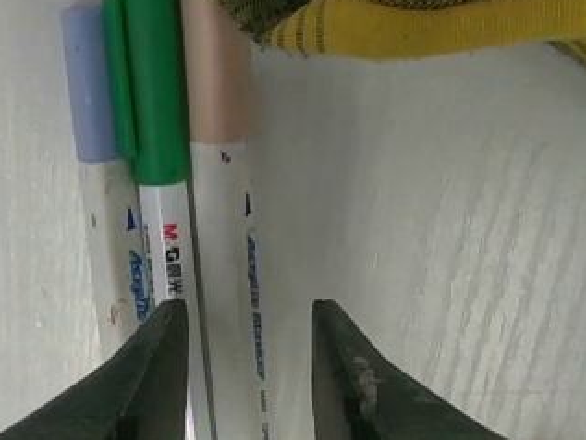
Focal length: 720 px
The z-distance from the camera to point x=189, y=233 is 153 millimetres.
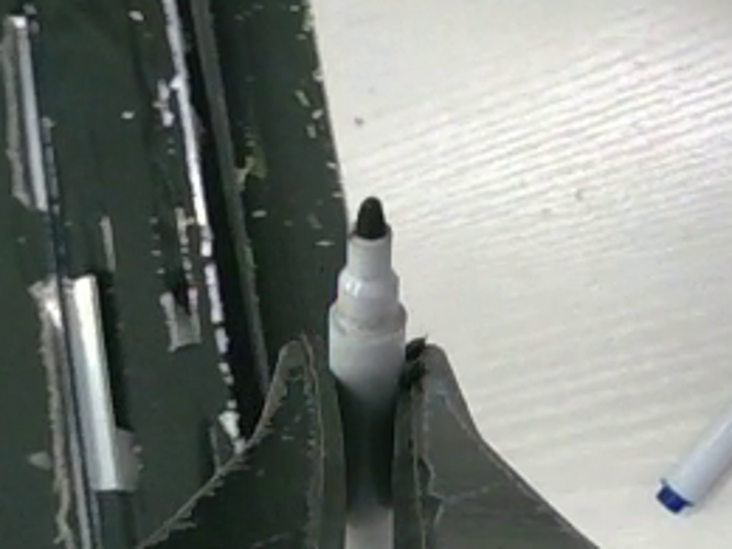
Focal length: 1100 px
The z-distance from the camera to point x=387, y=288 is 123 millimetres.
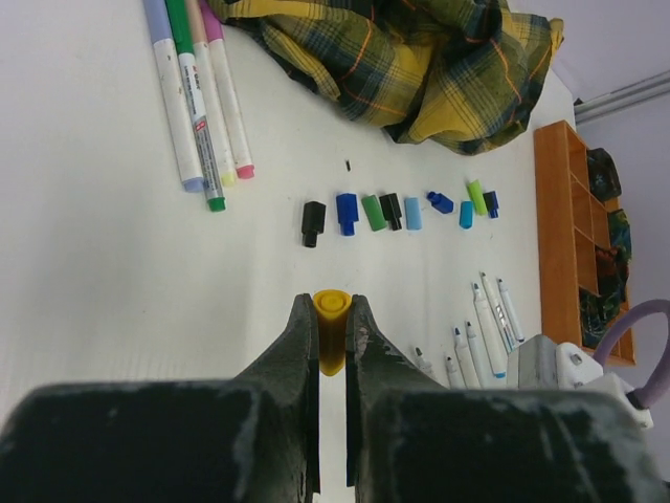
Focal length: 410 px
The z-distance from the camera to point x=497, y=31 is 296 millimetres.
